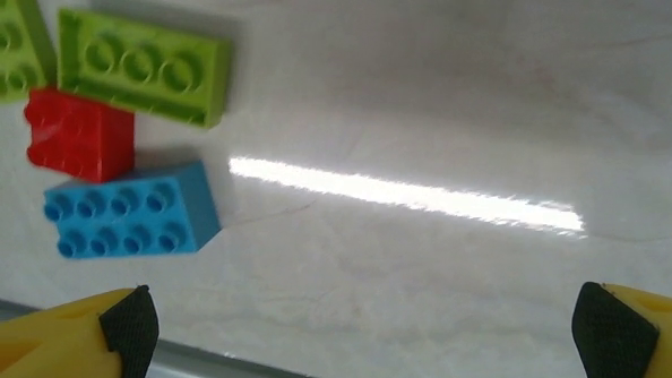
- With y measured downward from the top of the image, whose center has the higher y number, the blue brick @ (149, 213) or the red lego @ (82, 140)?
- the blue brick
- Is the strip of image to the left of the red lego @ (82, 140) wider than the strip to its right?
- no
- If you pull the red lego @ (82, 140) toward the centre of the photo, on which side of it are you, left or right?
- right
